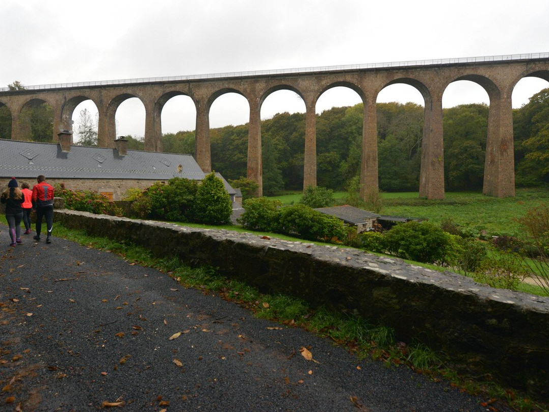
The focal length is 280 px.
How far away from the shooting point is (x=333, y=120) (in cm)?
5371

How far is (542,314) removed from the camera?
1.84 metres

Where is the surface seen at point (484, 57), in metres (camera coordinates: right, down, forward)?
(21.10, -14.88, 27.97)

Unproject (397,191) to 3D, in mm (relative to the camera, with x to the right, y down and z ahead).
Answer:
(18903, -2148, 42673)

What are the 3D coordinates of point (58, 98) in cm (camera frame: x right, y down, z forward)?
(-2715, -1351, 3508)

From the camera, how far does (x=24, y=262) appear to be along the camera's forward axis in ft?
15.7

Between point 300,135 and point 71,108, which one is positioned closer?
point 71,108

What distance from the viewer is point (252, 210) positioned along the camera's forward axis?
21923 millimetres

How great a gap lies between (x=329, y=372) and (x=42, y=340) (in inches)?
96.8

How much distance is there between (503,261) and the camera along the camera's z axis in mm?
7320

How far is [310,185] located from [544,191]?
25317 millimetres

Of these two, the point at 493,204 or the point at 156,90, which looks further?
the point at 156,90

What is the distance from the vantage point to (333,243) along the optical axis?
694 inches

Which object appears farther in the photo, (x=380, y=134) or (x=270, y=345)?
(x=380, y=134)

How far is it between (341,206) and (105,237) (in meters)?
21.4

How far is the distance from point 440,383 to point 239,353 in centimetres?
154

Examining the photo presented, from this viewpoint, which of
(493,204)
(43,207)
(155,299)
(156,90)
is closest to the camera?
(155,299)

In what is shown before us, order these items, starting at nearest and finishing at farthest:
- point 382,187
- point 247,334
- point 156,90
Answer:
point 247,334
point 156,90
point 382,187

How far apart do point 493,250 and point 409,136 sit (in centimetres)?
3885

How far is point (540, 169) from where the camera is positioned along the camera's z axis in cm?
3238

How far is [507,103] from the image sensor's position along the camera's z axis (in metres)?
27.4

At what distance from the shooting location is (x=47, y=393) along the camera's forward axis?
181cm

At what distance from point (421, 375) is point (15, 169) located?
24.0 meters
